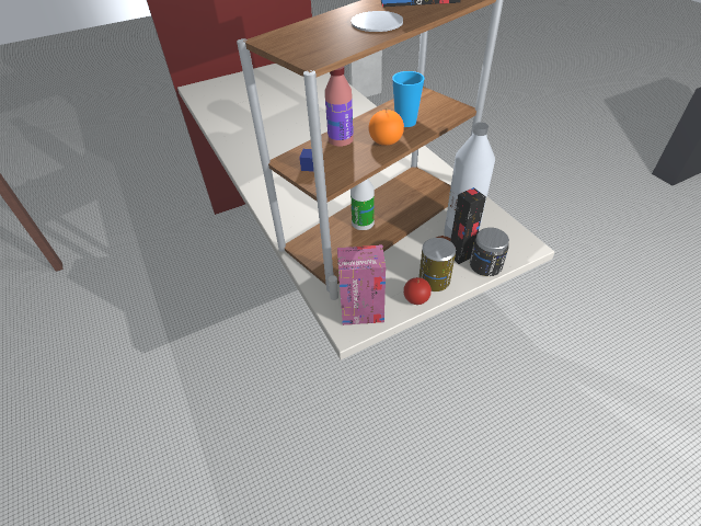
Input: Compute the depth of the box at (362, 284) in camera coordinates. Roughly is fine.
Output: 36 inches
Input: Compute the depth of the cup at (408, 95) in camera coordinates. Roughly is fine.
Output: 40 inches
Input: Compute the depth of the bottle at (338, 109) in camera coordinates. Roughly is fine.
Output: 38 inches
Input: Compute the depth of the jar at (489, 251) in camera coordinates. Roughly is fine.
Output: 41 inches
